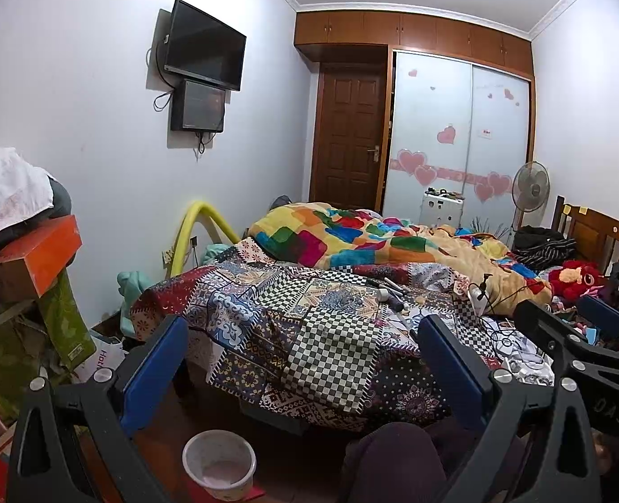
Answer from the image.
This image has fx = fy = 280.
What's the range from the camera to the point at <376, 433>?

36.2cm.

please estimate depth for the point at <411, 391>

53.8cm.

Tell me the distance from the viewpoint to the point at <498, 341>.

69.7cm.

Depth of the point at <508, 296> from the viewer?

83.7cm.

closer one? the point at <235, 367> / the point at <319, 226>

The point at <235, 367>.

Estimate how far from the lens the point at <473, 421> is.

7.0cm.

